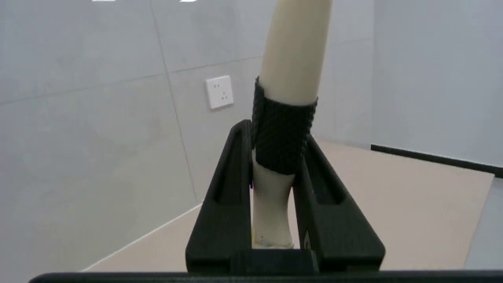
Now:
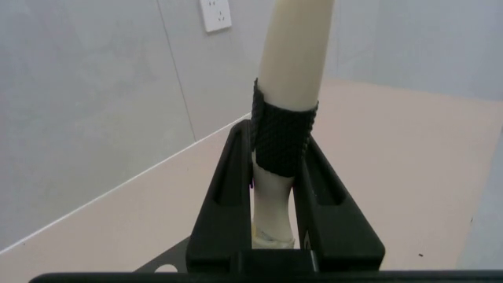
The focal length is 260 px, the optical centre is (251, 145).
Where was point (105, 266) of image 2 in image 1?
out of view
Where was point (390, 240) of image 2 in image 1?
out of view
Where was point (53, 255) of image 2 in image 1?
out of view
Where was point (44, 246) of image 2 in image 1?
out of view
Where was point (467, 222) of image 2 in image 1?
out of view
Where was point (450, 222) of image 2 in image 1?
out of view
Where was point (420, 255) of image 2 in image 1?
out of view
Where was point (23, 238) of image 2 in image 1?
out of view
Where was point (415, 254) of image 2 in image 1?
out of view
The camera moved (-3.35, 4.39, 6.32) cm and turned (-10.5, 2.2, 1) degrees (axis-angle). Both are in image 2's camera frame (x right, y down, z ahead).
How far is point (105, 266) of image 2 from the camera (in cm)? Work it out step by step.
Match in image 1: out of view, so can't triangulate
Depth by eye ≈ 44.3 cm
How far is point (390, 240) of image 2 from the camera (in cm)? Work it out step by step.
Match in image 1: out of view, so can't triangulate
Depth by eye ≈ 41.3 cm
